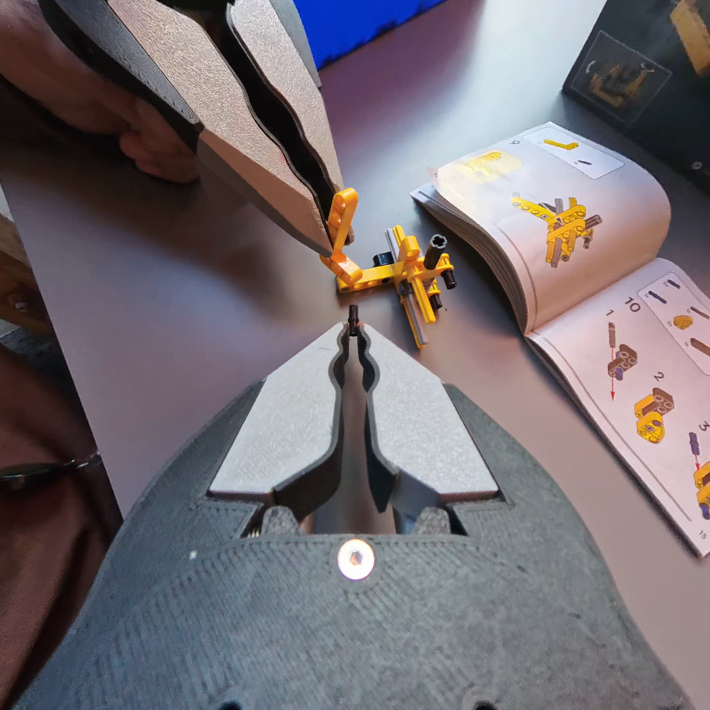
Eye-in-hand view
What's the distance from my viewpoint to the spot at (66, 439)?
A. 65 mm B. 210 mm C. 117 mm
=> B. 210 mm
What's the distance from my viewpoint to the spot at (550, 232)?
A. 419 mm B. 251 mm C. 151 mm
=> C. 151 mm
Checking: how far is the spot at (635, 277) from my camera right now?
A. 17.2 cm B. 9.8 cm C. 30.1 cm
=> A. 17.2 cm
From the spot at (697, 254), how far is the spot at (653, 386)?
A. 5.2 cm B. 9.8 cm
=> B. 9.8 cm
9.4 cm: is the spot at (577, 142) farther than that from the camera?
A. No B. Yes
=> B. Yes
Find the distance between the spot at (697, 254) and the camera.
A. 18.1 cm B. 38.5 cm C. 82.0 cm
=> A. 18.1 cm
